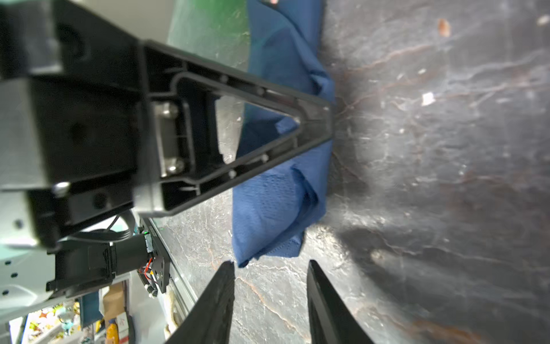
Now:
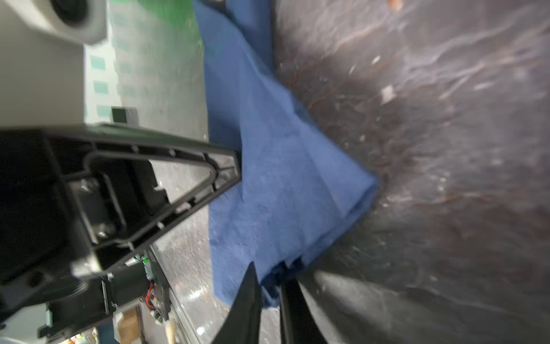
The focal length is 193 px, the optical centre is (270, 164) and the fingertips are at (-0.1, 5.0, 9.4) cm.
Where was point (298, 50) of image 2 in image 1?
[352, 54]
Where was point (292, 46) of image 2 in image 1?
[347, 50]
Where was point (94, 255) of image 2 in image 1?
[159, 191]
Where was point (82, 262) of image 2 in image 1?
[146, 195]
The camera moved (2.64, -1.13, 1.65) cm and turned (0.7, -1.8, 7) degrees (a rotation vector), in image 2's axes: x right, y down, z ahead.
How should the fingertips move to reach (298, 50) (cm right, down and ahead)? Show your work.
In image 1: (352, 54)
Lens distortion: small
Without the rotation = (352, 54) rotated by (-0.7, 1.8, -7) degrees = (345, 46)
Parallax in x = 345 - 298 = 47 px
Pixels from centre = 345 - 270 = 75 px
Depth = (focal length × move right - pixels from centre × move ahead) / parallax = (193 × 2.64 - 75 × 1.65) / 47 = (509.52 - 123.75) / 47 = 385.77 / 47 = 8.2 cm
Right of the camera ≈ 1.2 cm
Down from the camera ≈ -4.6 cm
From the fingertips = (right, down, depth) - fingertips = (1.2, -4.6, 8.2) - (-0.1, 5.0, 9.4) = (1.3, -9.6, -1.2) cm
Would the fingertips close on that exact spot? no
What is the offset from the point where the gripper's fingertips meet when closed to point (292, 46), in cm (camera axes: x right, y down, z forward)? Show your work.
In image 1: (347, 50)
Lens distortion: small
Without the rotation = (347, 50) rotated by (-0.7, 1.8, -7) degrees = (339, 43)
Parallax in x = 339 - 292 = 47 px
Pixels from centre = 339 - 270 = 69 px
Depth = (focal length × move right - pixels from centre × move ahead) / parallax = (193 × 2.64 - 69 × 1.65) / 47 = (509.52 - 113.85) / 47 = 395.67 / 47 = 8.4 cm
Right of the camera ≈ 1.0 cm
Down from the camera ≈ -4.8 cm
From the fingertips = (right, down, depth) - fingertips = (1.0, -4.8, 8.4) - (-0.1, 5.0, 9.4) = (1.1, -9.8, -1.0) cm
Would the fingertips close on that exact spot? no
